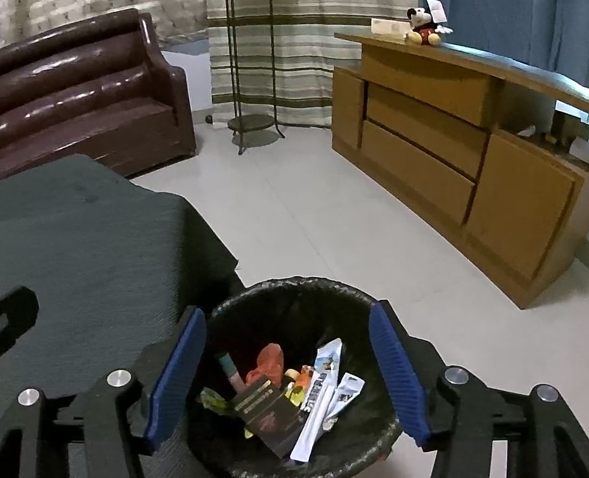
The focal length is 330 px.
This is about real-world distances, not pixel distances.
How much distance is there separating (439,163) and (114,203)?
106.1 centimetres

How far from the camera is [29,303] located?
0.330 ft

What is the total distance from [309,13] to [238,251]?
1.481 m

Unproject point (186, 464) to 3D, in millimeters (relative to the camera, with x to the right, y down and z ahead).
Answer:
(-57, 121, 141)

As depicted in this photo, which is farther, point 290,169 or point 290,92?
point 290,92

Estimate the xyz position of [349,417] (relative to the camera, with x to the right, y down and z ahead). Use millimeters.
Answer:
(56, 179, 296)

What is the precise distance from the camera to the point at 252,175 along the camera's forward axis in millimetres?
1626

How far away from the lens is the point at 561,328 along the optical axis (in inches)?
31.66

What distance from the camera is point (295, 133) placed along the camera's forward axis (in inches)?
79.69

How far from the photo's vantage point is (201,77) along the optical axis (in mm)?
2060

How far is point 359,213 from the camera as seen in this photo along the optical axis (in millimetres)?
1345

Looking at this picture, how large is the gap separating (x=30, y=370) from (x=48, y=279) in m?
0.098

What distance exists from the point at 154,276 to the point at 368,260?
3.103 feet

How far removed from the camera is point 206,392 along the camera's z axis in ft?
0.990

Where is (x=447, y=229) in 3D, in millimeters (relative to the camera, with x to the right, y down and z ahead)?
(573, -32, 1156)

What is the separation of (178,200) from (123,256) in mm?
96

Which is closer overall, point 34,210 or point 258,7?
point 34,210

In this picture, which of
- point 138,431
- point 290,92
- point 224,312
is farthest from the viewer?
point 290,92

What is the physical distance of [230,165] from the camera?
5.623ft

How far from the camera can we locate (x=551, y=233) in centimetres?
71.6

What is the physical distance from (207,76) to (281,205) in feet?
4.324

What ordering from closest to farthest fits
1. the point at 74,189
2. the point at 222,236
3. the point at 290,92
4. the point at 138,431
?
the point at 138,431 < the point at 74,189 < the point at 222,236 < the point at 290,92

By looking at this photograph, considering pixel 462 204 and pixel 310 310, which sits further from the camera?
pixel 462 204
